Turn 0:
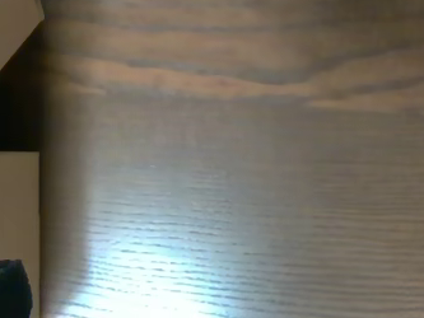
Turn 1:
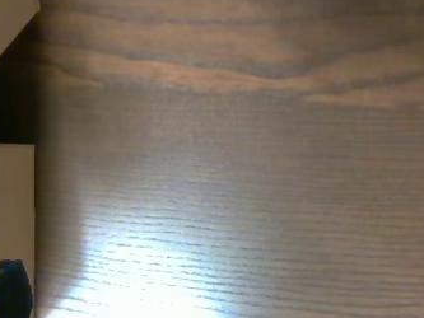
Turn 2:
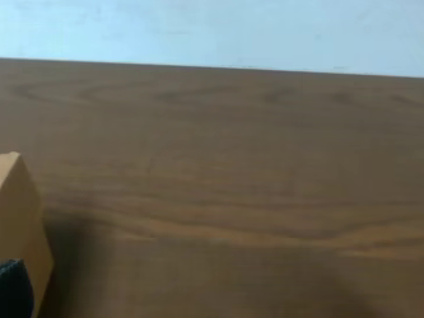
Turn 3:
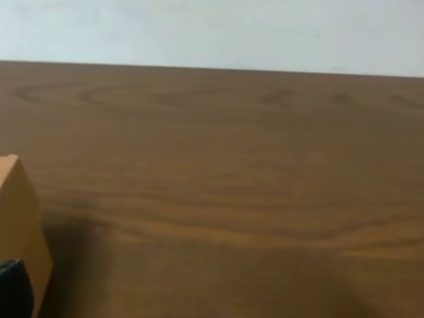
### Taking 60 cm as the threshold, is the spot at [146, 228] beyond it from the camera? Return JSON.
{"estimate": false}

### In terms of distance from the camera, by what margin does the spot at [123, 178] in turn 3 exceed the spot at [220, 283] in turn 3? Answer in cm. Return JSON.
{"estimate_cm": 9.8}

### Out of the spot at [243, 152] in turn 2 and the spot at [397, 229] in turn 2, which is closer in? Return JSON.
{"estimate": "spot at [397, 229] in turn 2"}

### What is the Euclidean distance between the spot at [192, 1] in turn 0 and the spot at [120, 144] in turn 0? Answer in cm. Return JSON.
{"estimate_cm": 11.1}

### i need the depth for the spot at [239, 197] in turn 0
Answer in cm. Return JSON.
{"estimate_cm": 28.4}

